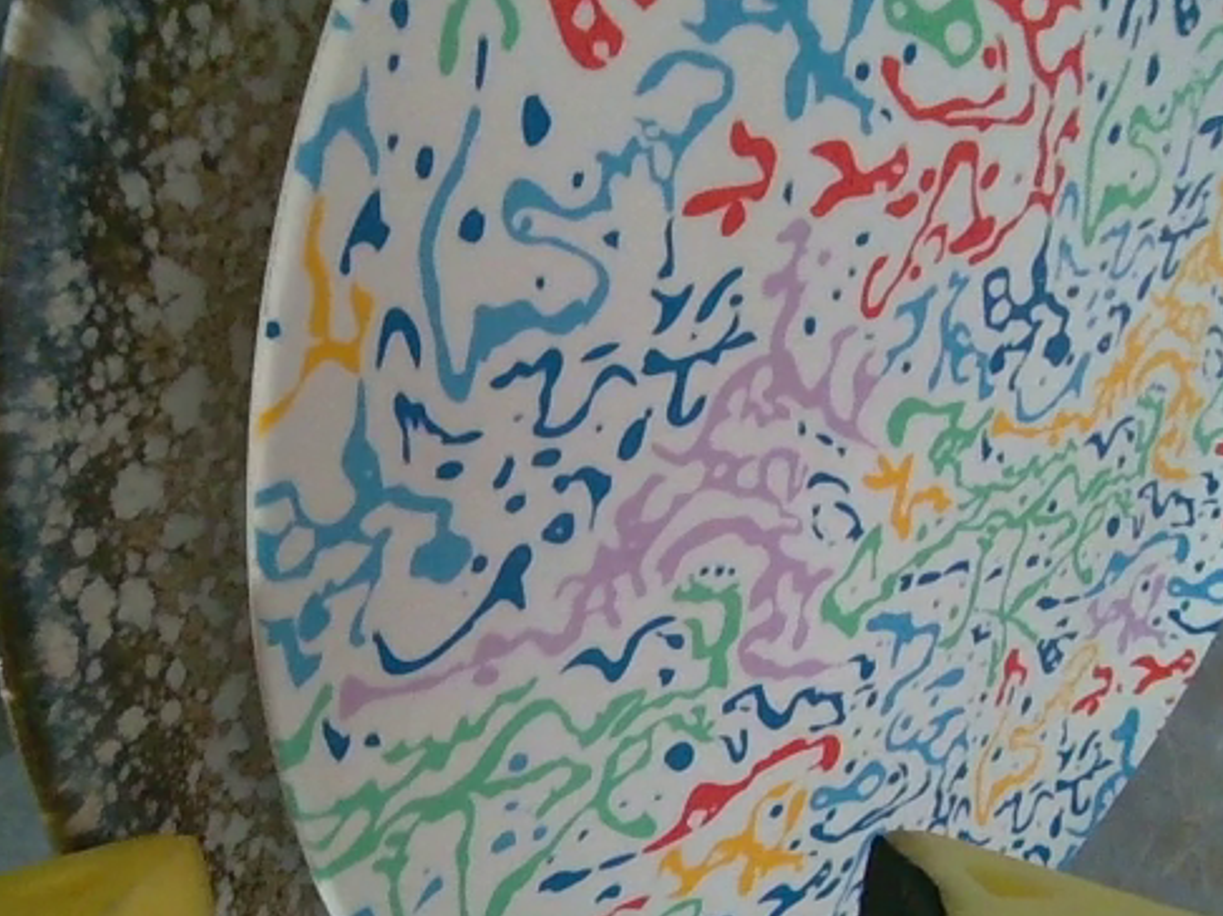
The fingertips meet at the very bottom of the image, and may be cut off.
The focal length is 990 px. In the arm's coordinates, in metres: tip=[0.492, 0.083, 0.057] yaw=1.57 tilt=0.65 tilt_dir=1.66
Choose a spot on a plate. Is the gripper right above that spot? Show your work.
Plate: at (786, 368)
Where the gripper would land: (411, 782)
Error right in the image ≈ 0.060 m
Error up in the image ≈ 0.035 m
Image right, in the arm's axes = (cos(yaw), sin(yaw)) = (cos(1.57), sin(1.57)) = (0.001, 1.000)
Image up, in the arm's axes = (-sin(yaw), cos(yaw)) = (-1.000, 0.001)
Move = error right × image right + error up × image up = 0.060 × (0.001, 1.000) + 0.035 × (-1.000, 0.001) = (-0.035, 0.060) m
Target = tip + move = (0.492, 0.083) + (-0.035, 0.060) = (0.457, 0.143) m
Distance to move = √((-0.035)² + 0.060²) = 0.069 m
Lined up (within 0.02 m)? 0.069 ≥ 0.02, so no
